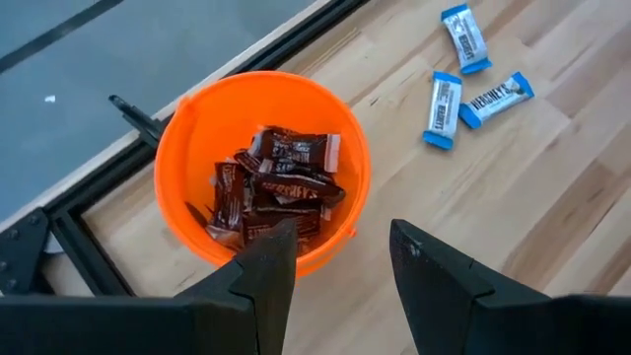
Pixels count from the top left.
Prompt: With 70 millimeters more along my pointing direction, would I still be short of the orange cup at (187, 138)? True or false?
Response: True

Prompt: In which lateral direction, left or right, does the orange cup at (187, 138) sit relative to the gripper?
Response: left

